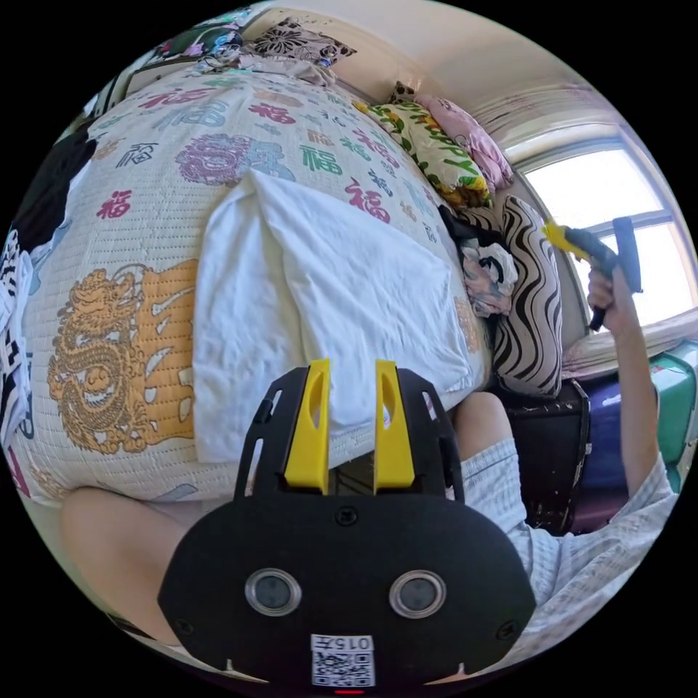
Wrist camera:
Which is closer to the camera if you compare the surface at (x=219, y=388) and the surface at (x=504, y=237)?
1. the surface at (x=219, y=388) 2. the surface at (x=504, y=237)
1

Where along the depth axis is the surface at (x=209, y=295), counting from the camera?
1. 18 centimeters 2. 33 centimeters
1

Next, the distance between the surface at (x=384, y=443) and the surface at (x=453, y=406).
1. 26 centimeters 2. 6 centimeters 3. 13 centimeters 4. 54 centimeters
4

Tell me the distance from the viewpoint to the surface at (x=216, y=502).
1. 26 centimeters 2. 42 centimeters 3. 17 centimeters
3

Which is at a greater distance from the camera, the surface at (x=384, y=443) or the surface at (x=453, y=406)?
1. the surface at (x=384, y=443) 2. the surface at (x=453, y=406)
2

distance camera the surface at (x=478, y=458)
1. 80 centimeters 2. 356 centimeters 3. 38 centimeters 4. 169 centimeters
3

